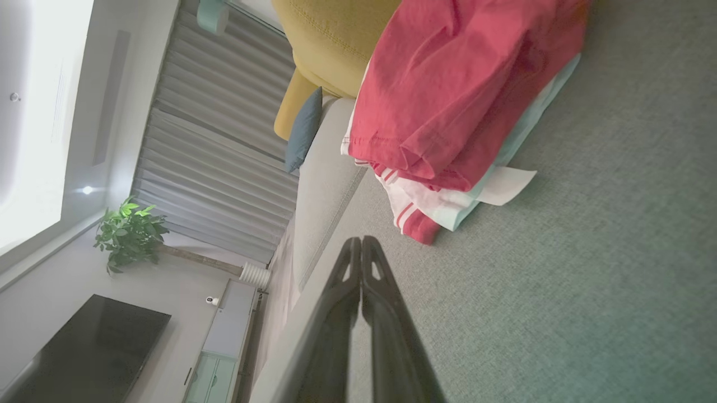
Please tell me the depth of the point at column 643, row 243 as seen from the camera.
108 mm.
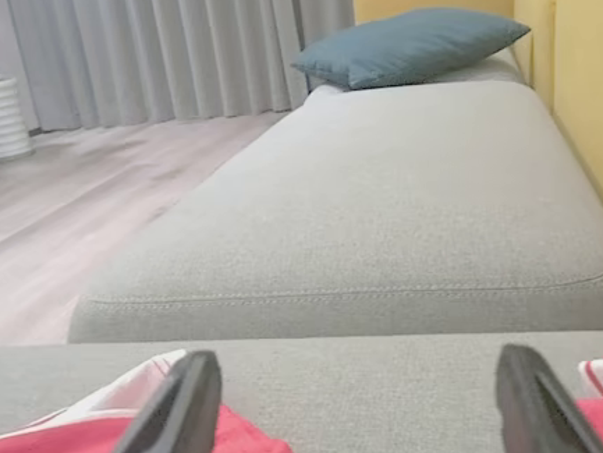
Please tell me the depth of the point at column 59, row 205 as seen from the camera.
2494 mm.
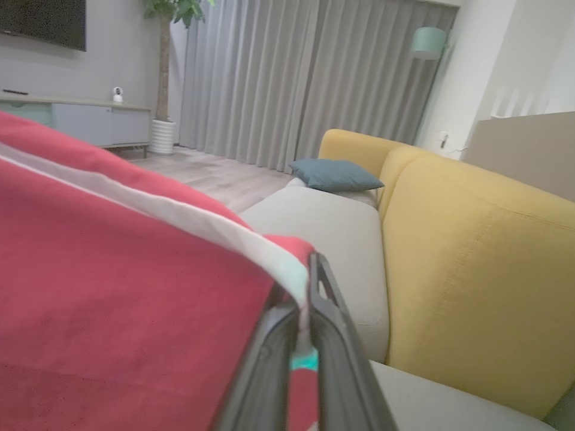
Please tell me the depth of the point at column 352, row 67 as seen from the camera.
3455 mm.
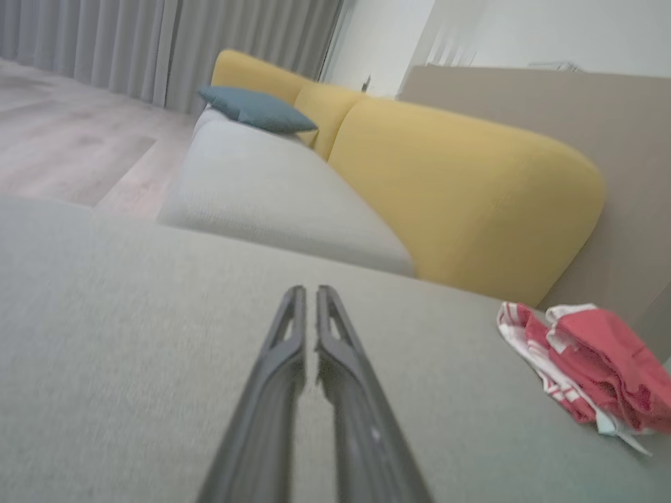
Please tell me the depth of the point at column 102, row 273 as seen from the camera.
294 mm.
